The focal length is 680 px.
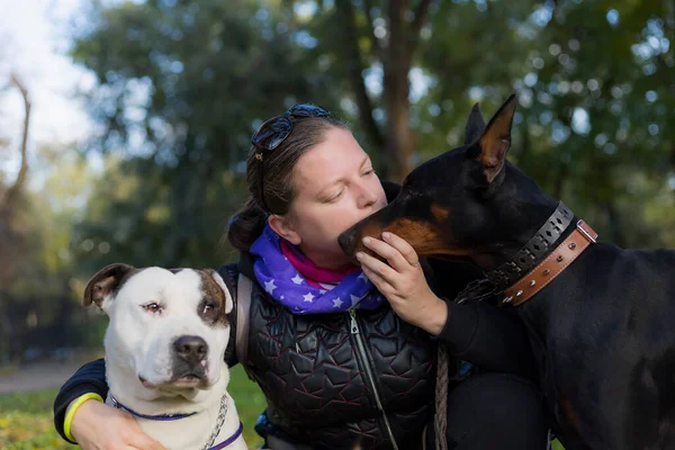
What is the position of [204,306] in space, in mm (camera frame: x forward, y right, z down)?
(2773, -540, 330)

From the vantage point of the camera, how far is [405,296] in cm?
272

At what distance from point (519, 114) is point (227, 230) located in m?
12.3

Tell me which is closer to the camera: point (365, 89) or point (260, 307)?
point (260, 307)

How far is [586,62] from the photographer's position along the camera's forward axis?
14.7 metres

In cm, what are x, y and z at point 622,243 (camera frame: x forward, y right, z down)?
(1800, 750, 49)

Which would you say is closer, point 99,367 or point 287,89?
point 99,367

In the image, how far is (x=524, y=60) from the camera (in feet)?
48.8

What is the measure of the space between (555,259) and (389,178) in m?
11.6

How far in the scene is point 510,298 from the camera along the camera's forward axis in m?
2.75

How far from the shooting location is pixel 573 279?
8.68 ft

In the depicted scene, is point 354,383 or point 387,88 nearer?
point 354,383

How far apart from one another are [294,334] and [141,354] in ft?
2.34

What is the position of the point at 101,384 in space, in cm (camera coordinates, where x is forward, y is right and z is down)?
(295, -101, 68)

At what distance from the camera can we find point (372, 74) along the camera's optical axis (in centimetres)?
1834

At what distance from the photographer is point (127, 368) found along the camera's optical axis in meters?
2.69

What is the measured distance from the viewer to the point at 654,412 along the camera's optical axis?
2512mm

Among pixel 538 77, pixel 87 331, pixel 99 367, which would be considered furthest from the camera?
pixel 87 331

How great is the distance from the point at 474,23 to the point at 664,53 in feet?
12.3

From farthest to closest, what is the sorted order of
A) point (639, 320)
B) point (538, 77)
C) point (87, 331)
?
point (87, 331)
point (538, 77)
point (639, 320)

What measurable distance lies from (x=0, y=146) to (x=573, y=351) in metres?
21.1

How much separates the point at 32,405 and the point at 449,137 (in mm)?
14370

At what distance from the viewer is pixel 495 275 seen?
2773 millimetres
